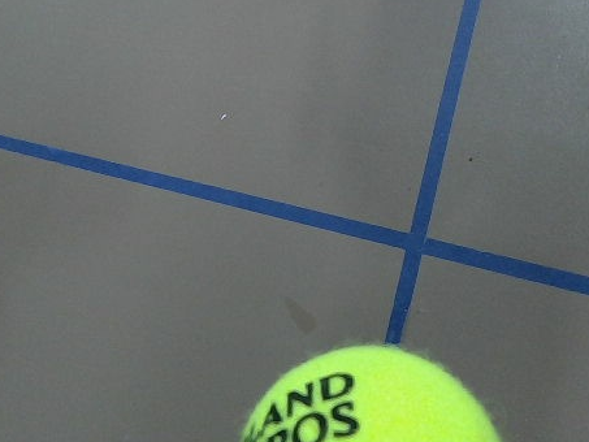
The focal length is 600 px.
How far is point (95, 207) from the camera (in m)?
0.42
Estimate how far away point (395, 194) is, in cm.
37.2
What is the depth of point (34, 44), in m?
0.46
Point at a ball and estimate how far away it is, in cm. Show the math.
Position in the image: (359, 403)
Endpoints: (258, 404), (479, 404)
Apparent size = 479 - 258 = 221 px
True size ≈ 5.8 cm
Depth = focal length * true size / apparent size = 600 * 5.8 / 221 = 15.7 cm
